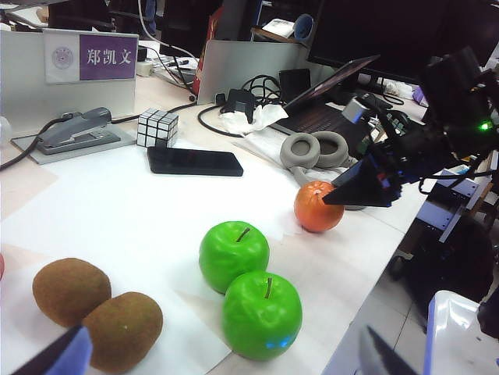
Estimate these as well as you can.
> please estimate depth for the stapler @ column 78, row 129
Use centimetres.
58.6 cm
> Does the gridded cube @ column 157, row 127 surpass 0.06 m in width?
yes
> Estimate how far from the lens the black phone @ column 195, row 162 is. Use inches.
25.1 in
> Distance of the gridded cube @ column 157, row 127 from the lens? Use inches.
25.4 in
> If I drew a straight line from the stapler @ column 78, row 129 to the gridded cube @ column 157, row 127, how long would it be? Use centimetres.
12.8 cm
